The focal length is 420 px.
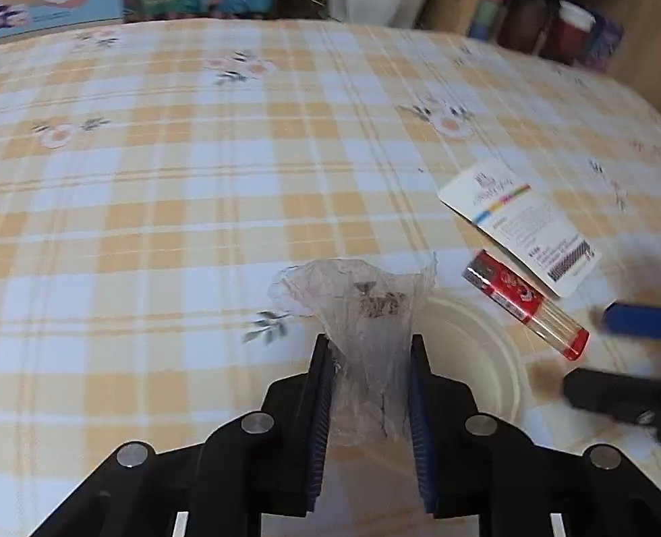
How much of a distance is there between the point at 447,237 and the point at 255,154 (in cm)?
13.4

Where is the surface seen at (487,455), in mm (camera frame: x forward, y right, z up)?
(66, 28, -34)

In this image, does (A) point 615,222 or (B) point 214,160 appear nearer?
(B) point 214,160

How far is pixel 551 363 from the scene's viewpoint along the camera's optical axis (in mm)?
200

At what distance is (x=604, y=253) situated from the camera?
26.1 centimetres

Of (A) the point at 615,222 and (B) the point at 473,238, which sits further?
(A) the point at 615,222

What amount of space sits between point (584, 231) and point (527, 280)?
0.09 m

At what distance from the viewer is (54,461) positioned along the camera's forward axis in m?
0.13

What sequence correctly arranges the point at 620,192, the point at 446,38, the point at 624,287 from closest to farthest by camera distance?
the point at 624,287
the point at 620,192
the point at 446,38

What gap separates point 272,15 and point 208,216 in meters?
0.35

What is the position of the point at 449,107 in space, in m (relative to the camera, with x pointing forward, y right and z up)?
(0.344, 0.106, 0.145)

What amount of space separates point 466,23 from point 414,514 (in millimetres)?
543

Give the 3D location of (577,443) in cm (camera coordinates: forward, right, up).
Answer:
(17.2, 12.3, -9.3)

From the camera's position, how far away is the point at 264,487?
6.6 cm

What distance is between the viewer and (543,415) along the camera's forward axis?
180 mm

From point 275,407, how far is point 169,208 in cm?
17.0

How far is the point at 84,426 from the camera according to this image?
0.15 metres

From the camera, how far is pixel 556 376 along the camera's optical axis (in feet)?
0.64

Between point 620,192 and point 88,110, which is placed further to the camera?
point 620,192

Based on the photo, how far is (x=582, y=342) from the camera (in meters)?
0.20

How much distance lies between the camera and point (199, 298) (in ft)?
0.64

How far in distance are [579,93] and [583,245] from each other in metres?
0.36

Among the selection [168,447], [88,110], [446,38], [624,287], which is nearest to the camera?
[168,447]
